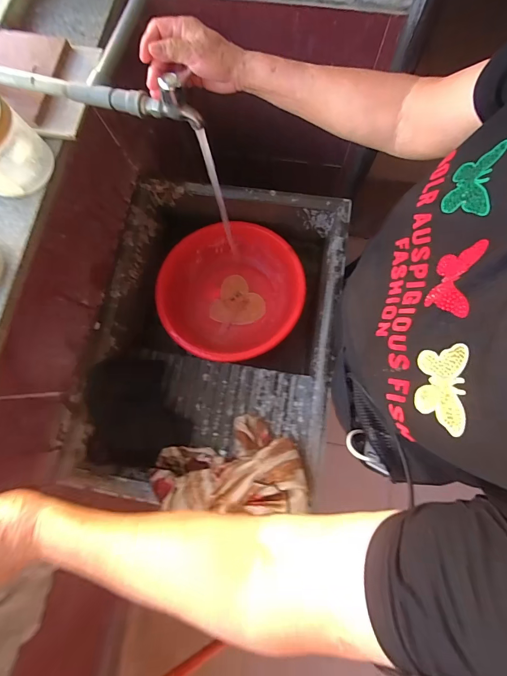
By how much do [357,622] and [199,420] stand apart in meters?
0.510

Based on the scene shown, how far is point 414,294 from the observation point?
280mm

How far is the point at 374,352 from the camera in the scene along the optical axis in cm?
31.6

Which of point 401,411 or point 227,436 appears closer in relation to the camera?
point 401,411

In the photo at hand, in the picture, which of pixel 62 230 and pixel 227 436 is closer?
pixel 62 230

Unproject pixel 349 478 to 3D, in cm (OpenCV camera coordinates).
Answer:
(15.3, 21.1, 60.9)

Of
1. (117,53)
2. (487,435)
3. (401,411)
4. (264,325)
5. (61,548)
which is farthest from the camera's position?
(264,325)

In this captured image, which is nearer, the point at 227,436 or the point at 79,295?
the point at 79,295

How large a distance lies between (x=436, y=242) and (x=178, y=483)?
0.543 meters

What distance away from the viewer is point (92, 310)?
2.240 ft

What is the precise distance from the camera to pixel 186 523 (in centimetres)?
33.5

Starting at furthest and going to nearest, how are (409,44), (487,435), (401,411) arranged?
1. (409,44)
2. (401,411)
3. (487,435)

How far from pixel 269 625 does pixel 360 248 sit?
1312mm

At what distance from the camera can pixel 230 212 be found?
765mm

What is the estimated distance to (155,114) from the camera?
43.3 cm

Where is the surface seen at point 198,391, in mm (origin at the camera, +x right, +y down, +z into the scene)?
(-104, 93, 725)

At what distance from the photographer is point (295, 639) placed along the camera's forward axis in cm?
25.8

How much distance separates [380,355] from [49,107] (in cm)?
54.6

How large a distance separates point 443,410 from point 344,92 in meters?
0.345

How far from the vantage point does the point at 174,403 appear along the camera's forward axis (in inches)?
29.16

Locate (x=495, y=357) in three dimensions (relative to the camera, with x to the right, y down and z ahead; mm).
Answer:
(140, 9, 208)

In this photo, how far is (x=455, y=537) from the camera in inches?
7.90

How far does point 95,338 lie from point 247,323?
313 mm
